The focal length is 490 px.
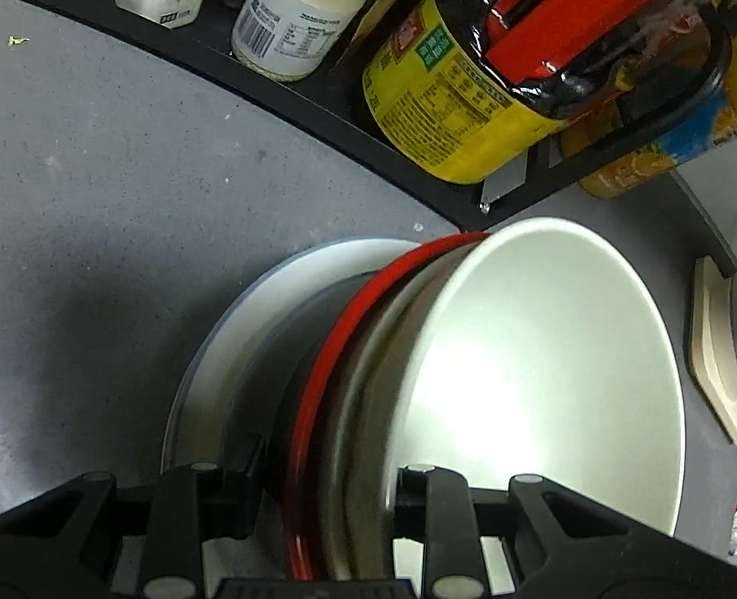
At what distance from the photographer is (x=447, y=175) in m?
0.260

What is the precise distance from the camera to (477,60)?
0.194 m

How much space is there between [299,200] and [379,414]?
172 mm

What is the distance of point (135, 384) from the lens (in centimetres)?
18.6

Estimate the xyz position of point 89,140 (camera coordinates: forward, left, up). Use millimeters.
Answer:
(198, 130, 78)

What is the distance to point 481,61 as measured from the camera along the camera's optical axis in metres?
0.194

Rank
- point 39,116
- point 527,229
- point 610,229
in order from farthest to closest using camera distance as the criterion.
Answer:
1. point 610,229
2. point 39,116
3. point 527,229

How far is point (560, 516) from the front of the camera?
8.4 centimetres

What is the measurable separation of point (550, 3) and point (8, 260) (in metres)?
0.246

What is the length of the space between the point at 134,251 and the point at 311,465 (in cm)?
14.2

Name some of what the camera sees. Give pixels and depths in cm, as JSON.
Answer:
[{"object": "tan bowl", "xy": [365, 404], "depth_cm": 10.2}, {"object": "red handle", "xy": [517, 53], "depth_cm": 18.3}, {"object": "white bowl", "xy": [537, 364], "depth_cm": 18.9}, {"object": "white plate", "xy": [240, 323], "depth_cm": 16.8}]

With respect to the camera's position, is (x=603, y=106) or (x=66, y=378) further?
(x=603, y=106)

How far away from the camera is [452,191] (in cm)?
27.0

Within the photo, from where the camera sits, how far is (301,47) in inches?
8.81

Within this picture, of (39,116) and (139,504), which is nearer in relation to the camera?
(139,504)

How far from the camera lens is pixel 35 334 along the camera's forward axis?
16.9cm

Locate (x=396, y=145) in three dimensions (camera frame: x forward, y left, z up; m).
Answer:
(0.252, -0.016, 0.082)

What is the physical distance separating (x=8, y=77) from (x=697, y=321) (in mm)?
605
